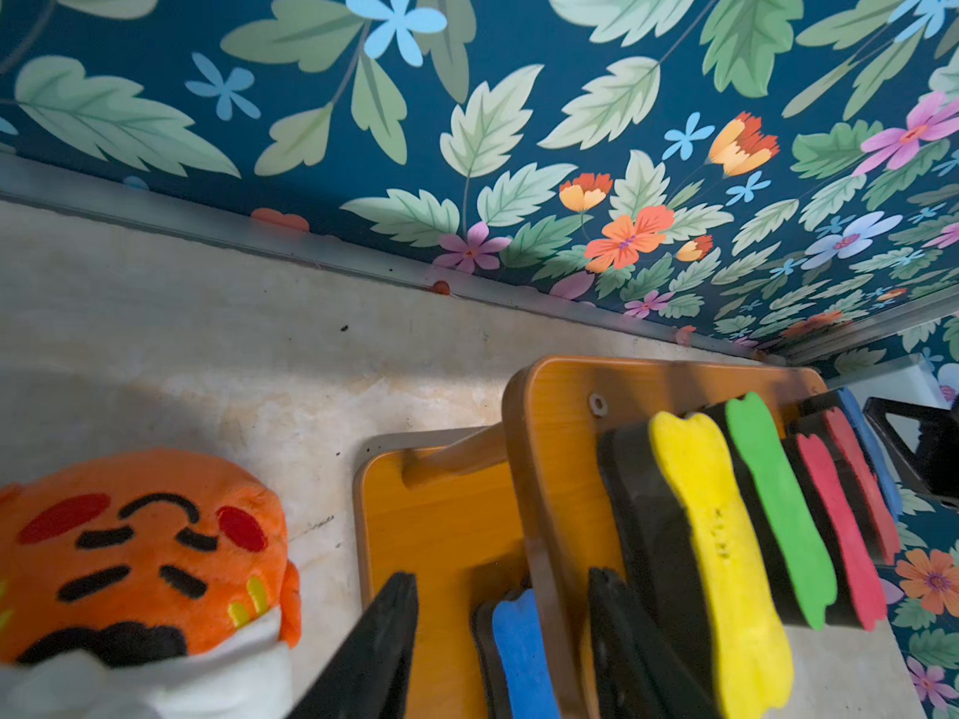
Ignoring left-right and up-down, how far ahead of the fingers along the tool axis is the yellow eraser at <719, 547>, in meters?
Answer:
Roughly 0.009m.
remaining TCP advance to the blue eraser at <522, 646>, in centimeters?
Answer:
Roughly 6.6cm.
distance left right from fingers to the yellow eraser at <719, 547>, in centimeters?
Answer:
5.4cm right.
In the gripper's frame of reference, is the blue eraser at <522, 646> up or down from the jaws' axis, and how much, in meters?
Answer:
0.138m down.
